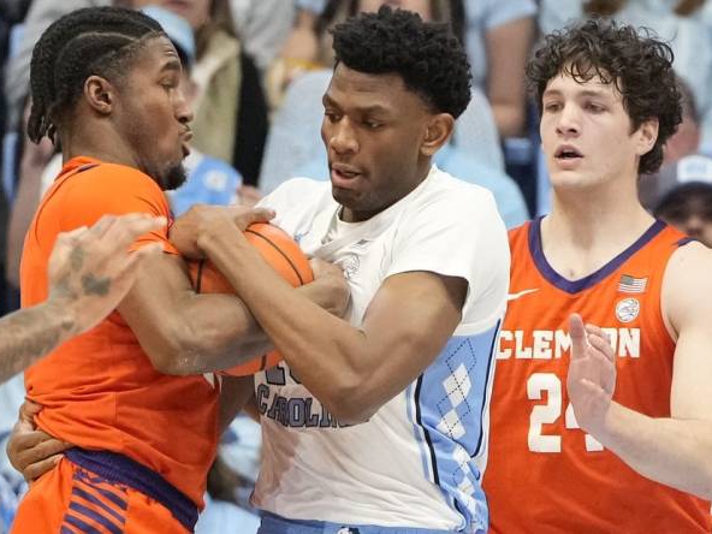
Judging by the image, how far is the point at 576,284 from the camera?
9.57 meters

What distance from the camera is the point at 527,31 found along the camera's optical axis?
16.1 metres

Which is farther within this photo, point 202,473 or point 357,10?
point 357,10

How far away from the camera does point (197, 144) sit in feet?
48.9

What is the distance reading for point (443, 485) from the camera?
25.6ft

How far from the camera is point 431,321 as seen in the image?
7.52m

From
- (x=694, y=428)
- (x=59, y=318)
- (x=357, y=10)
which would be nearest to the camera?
(x=59, y=318)

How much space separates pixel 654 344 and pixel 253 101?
20.3 feet

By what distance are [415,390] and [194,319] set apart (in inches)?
31.5

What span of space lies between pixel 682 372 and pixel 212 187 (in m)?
5.52

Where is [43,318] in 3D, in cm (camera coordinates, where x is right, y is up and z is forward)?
(-64, -10, 677)

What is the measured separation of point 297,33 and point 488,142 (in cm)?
138

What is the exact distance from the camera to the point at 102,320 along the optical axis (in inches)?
286

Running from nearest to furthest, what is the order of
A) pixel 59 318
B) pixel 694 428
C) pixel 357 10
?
pixel 59 318
pixel 694 428
pixel 357 10

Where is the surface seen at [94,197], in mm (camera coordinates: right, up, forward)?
(-588, 155, 7410)

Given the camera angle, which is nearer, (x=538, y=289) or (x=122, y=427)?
(x=122, y=427)

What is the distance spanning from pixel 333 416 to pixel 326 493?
0.81ft

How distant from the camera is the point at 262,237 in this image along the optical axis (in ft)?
25.4

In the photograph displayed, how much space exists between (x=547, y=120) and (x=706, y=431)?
147 cm

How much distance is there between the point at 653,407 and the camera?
923 centimetres

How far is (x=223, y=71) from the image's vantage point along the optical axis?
49.8 ft

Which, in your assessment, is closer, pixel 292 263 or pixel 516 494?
pixel 292 263

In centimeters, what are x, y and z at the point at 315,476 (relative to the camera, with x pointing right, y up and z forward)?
(-10, -50, 788)
